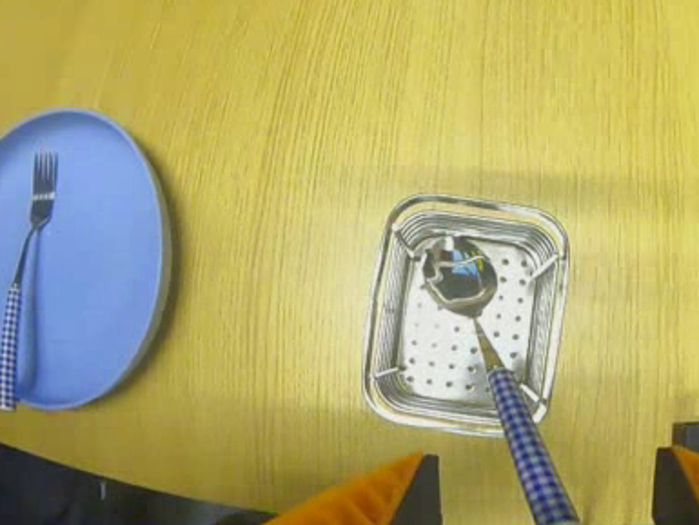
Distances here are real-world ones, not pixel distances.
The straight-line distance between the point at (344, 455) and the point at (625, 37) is 13.5in.
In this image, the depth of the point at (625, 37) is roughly 12.9in.
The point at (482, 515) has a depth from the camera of 12.0in.
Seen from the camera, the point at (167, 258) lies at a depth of 13.7in.
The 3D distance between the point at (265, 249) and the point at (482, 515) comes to 8.4in.
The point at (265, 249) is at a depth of 14.0in.
